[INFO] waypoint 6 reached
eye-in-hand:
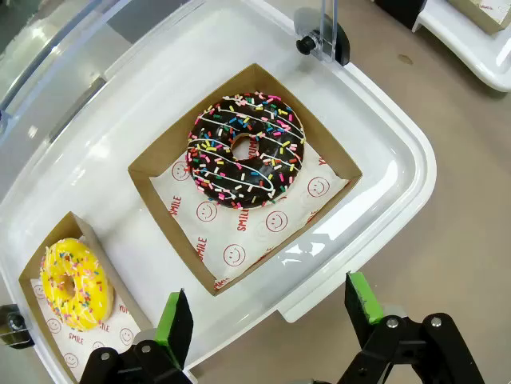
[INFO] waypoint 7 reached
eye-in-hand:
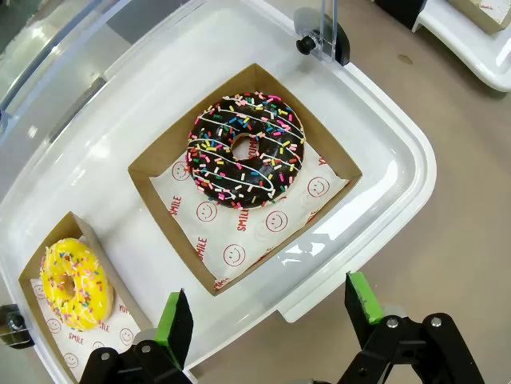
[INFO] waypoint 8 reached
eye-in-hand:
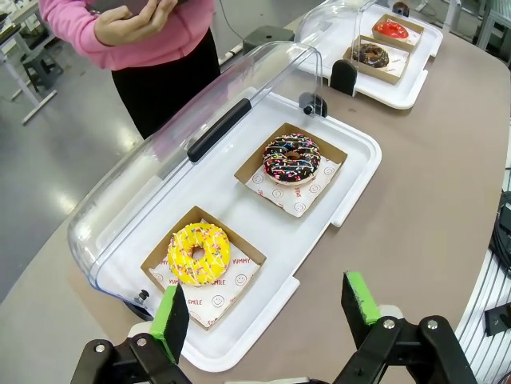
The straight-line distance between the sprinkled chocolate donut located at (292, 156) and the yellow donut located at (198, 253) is 21.0 cm.
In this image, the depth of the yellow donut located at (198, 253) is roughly 42.2 cm.
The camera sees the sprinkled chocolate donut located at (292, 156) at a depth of 45.6 cm.
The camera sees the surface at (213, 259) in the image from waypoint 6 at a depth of 22.4 cm.
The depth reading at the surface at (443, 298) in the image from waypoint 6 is 20.9 cm.
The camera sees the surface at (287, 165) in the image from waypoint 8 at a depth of 44.7 cm.
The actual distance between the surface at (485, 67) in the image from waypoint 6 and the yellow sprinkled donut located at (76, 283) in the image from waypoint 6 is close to 44.7 cm.
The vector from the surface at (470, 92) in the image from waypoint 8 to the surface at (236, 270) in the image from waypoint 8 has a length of 68.5 cm.
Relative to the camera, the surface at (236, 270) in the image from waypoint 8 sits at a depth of 41.1 cm.
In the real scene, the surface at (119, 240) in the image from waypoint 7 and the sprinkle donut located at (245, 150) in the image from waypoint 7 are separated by 14.6 cm, point to point.
